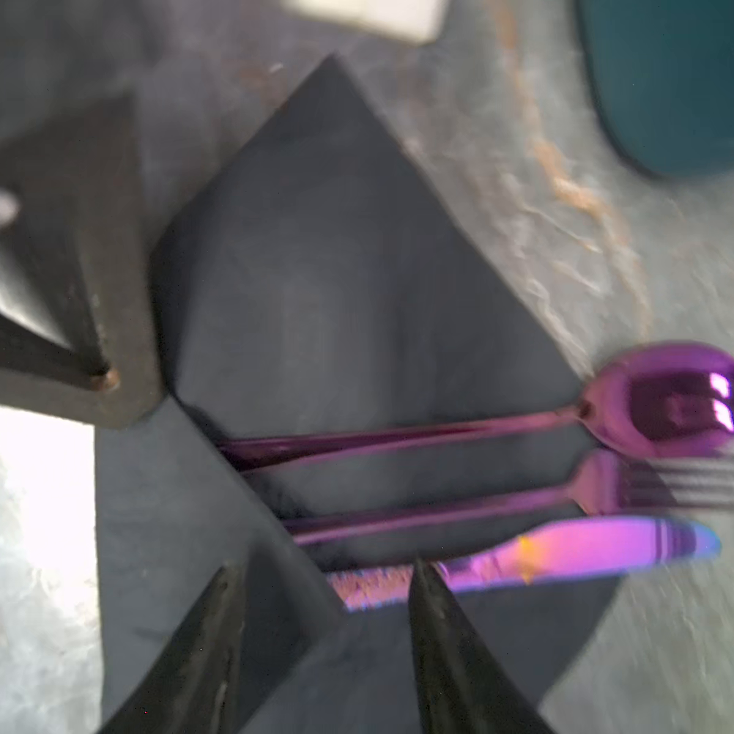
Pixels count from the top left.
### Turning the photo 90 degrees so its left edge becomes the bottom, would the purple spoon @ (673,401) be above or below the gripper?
Above.

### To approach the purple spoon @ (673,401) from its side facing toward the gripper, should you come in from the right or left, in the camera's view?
Left.

